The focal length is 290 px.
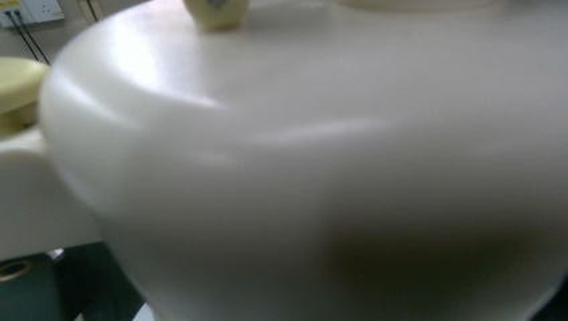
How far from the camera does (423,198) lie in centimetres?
4.3

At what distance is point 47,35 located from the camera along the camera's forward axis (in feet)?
3.249

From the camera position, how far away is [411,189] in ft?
0.141

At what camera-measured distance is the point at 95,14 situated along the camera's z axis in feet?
3.498

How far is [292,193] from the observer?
0.144 ft

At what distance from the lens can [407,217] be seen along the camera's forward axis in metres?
0.043

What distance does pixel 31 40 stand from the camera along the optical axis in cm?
96.6

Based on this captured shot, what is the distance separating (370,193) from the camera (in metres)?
0.043

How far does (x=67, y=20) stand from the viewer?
1.015 meters

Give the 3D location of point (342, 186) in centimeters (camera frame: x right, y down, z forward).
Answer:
(0.9, 0.4, 4.4)

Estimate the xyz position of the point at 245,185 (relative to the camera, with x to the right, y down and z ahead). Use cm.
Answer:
(-0.6, 0.4, 4.4)
